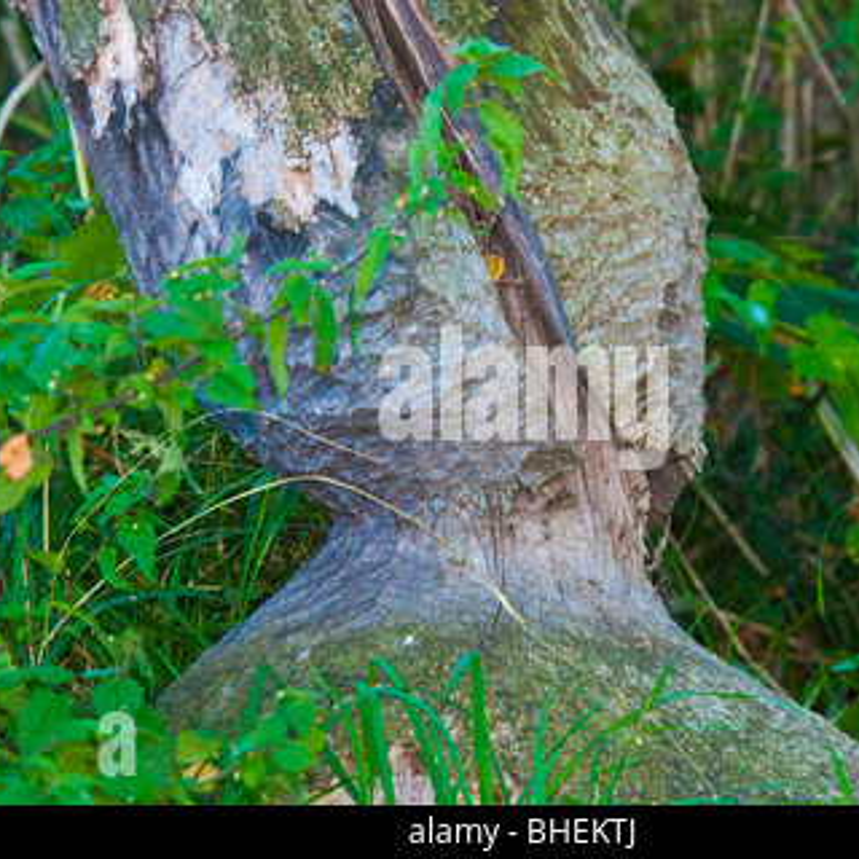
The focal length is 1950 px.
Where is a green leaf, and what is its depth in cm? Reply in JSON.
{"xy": [503, 143], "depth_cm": 146.3}
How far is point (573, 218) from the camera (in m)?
1.69
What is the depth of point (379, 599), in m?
1.66
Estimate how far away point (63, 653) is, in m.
1.75
